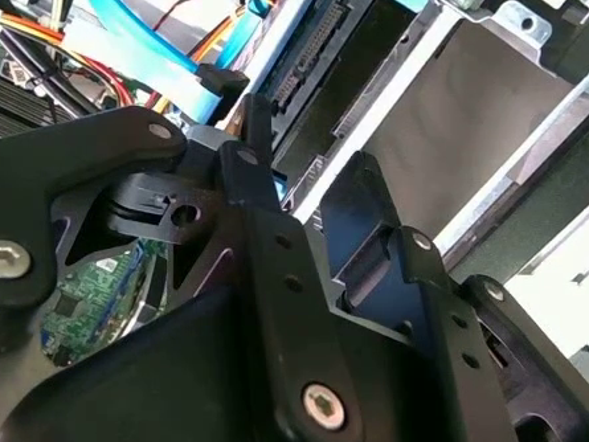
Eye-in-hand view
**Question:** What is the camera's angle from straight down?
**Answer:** 33°

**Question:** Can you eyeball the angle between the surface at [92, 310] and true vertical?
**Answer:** 89°

